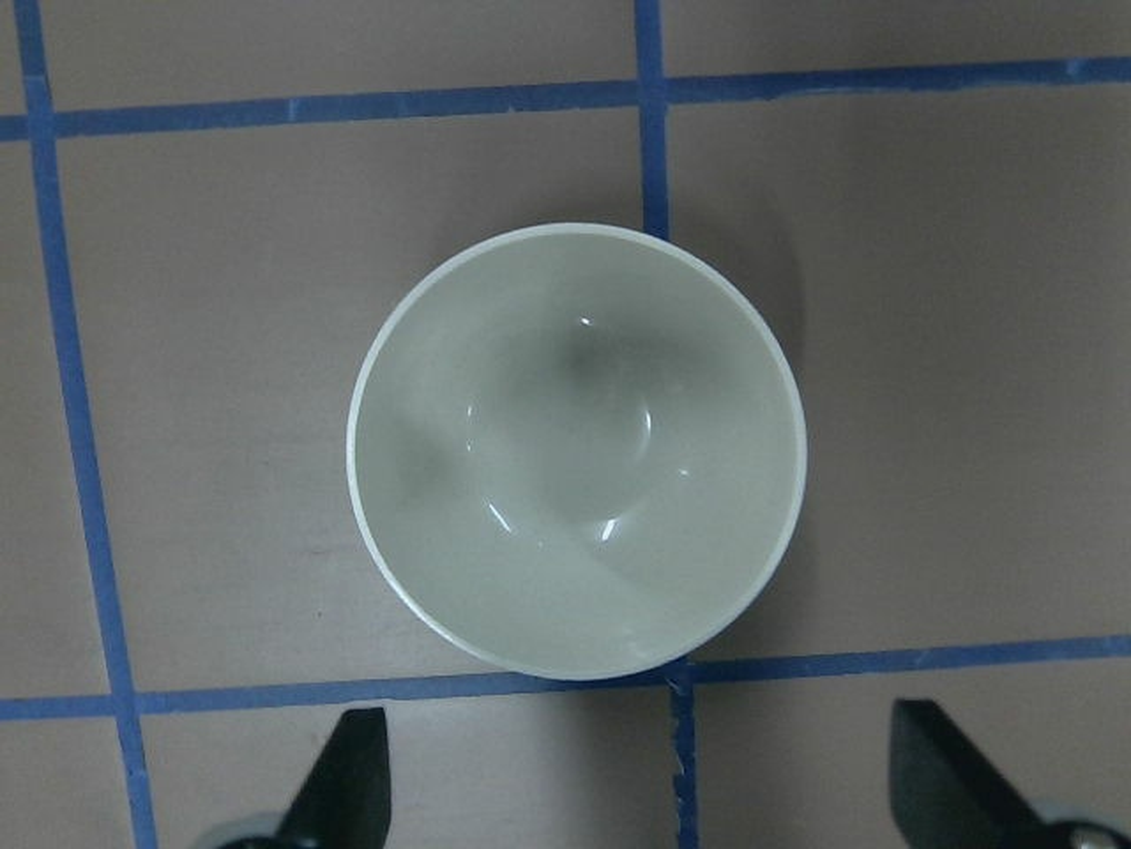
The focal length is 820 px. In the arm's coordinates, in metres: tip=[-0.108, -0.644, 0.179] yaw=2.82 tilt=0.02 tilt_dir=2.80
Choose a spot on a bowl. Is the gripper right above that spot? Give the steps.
Bowl: pixel (576, 451)
Going straight down, the gripper lands at: (596, 515)
Gap right in the image ≈ -0.008 m
Gap up in the image ≈ 0.027 m
Image right, in the arm's axes = (cos(yaw), sin(yaw)) = (cos(2.82), sin(2.82)) = (-0.949, 0.316)
Image up, in the arm's axes = (-sin(yaw), cos(yaw)) = (-0.316, -0.949)
Move = gap right × image right + gap up × image up = -0.008 × (-0.949, 0.316) + 0.027 × (-0.316, -0.949) = (-0.001, -0.028) m
Target = tip + move = (-0.108, -0.644) + (-0.001, -0.028) = (-0.109, -0.672) m
Distance to move = √((-0.001)² + (-0.028)²) = 0.028 m
Lined up (within 0.02 m)? 0.028 ≥ 0.02, so no
